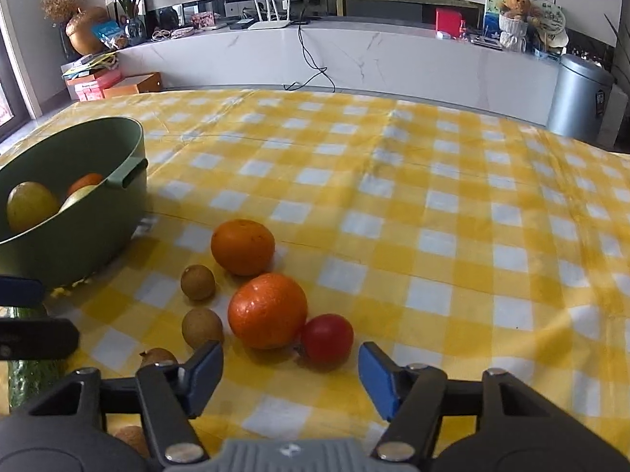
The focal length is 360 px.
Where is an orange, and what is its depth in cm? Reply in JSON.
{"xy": [268, 311], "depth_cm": 19.2}
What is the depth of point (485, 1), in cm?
116.2
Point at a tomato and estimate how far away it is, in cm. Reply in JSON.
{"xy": [327, 340], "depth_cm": 19.6}
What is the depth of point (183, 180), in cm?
35.6
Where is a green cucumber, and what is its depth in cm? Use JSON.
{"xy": [30, 372], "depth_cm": 17.2}
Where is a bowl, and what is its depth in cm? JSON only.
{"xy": [70, 247], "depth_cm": 22.3}
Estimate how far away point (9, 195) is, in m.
0.270
